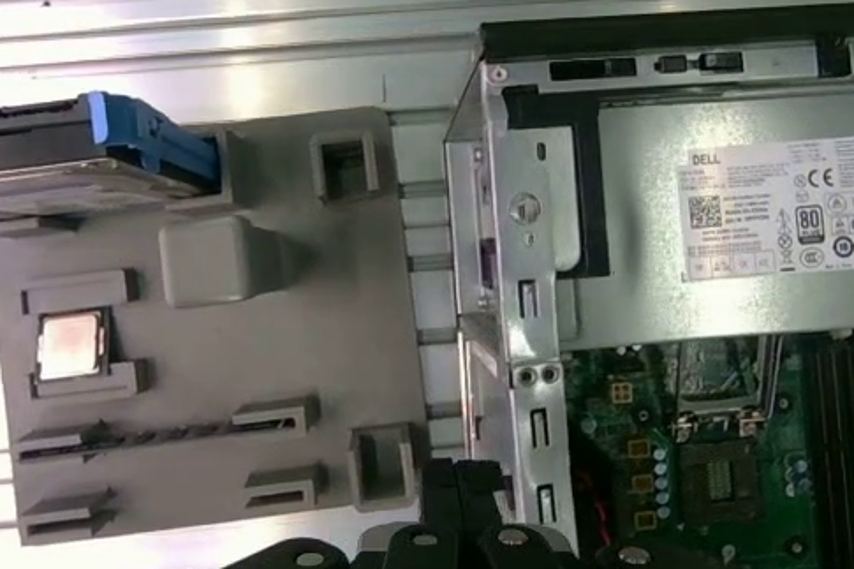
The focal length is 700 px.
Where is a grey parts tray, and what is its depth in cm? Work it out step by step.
Location: (265, 399)
Edge pixels: (2, 353), (411, 303)
Apparent size = √((411 - 2)² + (353 - 303)²) = 412 px
True size ≈ 21.6 cm
Distance = focal length · true size / apparent size = 700 · 21.6 / 412 = 36.7 cm
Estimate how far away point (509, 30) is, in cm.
21.0
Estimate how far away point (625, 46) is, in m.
0.213
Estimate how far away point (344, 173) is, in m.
0.361
